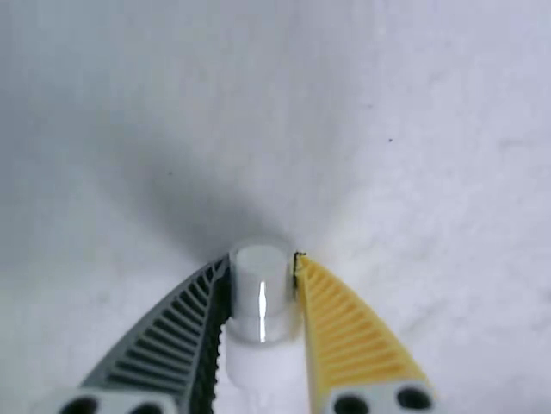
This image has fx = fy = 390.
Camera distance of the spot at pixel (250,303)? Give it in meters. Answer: 0.114 m
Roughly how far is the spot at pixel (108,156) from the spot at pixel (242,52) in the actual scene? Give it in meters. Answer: 0.050 m
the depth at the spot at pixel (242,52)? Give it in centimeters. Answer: 11.2 cm
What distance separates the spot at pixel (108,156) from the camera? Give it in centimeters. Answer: 11.7 cm
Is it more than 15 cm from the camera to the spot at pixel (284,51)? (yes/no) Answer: No
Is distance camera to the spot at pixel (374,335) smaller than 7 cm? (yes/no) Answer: No
